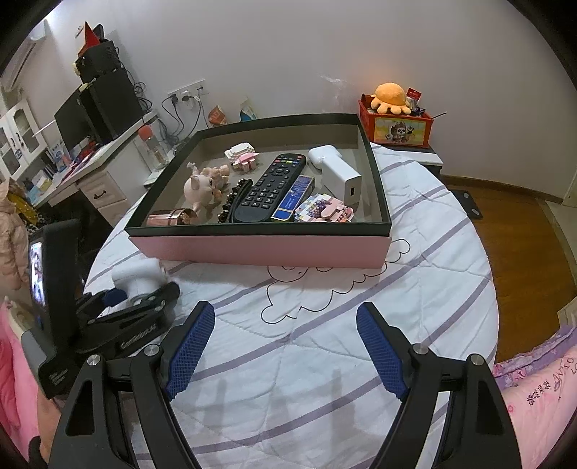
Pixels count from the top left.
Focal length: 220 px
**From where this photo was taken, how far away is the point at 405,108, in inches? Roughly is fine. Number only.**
29

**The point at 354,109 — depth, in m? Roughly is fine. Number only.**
0.95

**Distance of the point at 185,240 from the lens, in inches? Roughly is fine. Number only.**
8

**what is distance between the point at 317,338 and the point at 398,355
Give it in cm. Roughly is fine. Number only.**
11

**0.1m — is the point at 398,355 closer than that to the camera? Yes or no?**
Yes

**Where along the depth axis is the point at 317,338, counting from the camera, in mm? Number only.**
169

